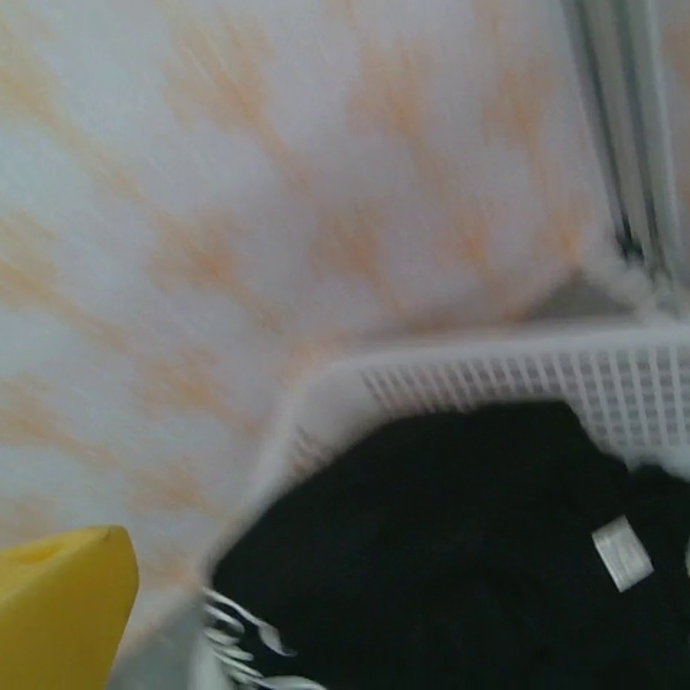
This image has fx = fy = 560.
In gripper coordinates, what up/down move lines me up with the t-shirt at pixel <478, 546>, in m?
down 0.158 m
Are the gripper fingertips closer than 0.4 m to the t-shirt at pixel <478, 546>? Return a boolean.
true
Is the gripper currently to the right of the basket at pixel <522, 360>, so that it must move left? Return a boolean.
false
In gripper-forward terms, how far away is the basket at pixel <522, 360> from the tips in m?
about 0.230 m
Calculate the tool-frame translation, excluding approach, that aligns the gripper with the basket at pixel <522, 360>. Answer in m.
right 0.065 m / down 0.087 m
